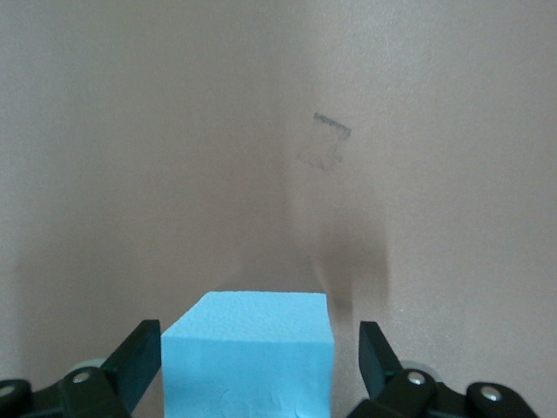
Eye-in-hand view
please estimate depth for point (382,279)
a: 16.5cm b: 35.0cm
a
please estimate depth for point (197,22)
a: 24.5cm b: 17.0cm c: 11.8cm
b
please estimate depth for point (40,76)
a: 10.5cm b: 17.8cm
b
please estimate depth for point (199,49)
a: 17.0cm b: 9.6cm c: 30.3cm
a
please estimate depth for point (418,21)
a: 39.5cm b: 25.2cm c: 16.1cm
c
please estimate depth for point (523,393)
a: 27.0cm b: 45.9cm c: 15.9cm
c
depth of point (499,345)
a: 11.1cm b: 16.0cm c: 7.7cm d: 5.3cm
b
